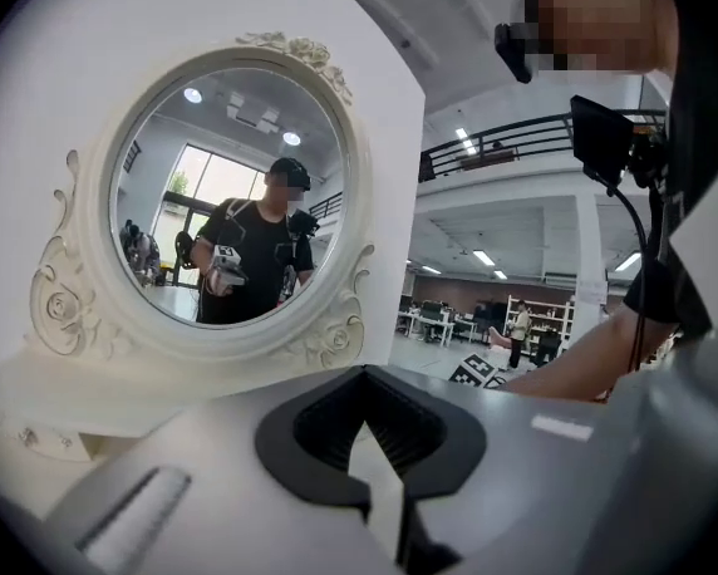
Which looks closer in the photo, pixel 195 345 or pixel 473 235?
pixel 195 345

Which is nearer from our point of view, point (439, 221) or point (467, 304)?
point (439, 221)

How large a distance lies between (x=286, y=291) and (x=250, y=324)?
3.59 inches

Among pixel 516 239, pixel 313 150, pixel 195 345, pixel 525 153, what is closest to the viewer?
pixel 195 345

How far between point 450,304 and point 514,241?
239.2cm

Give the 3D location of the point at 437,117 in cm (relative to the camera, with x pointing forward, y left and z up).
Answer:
(314.7, -176.6, 381.2)

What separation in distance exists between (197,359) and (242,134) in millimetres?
411

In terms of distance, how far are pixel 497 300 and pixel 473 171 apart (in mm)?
3798

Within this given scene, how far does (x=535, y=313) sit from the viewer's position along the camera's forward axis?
3.903 meters

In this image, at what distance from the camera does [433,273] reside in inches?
177.13

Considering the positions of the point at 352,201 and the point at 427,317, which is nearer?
the point at 352,201

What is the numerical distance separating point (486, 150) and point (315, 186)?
125.49 inches

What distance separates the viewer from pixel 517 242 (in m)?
3.027

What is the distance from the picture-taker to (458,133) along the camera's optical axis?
3.166 metres

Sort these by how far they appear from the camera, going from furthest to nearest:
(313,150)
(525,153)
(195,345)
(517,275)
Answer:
(517,275) → (525,153) → (313,150) → (195,345)

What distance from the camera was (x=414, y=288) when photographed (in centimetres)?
498.9

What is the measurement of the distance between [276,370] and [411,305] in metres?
4.948

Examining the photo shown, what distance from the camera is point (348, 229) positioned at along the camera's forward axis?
1.324ft

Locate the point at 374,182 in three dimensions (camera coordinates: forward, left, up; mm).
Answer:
(445, -40, 270)

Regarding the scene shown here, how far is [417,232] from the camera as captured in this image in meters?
3.669

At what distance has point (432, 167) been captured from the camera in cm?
275.3

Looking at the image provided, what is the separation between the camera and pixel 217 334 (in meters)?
0.268

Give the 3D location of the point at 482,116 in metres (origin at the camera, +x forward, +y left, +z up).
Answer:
(2.634, -2.592, 3.549)
